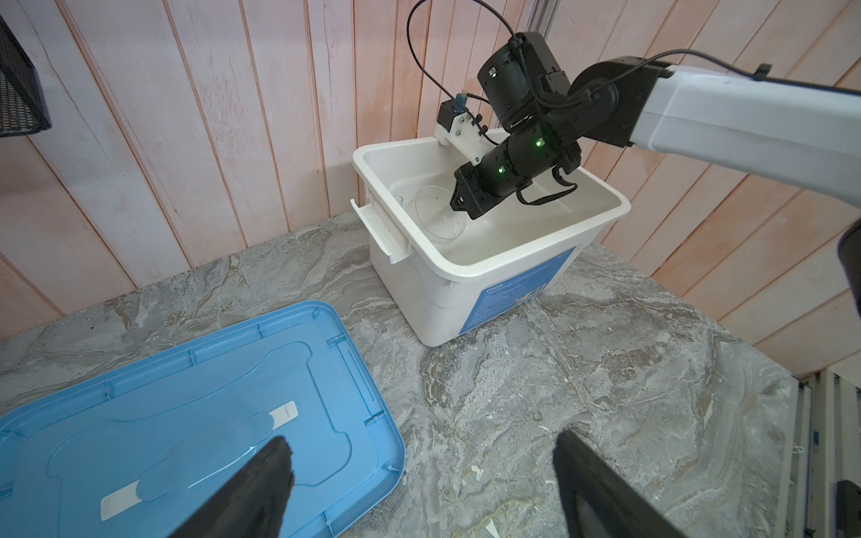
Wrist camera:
left or right: which way does the white bin at pixel (x=452, y=284) go to reach the blue lid at pixel (x=121, y=451)?
Answer: Left.
quick one: in the image, would the blue lid at pixel (x=121, y=451) go down or up to get to the white bin at pixel (x=452, y=284)?
Answer: Up.
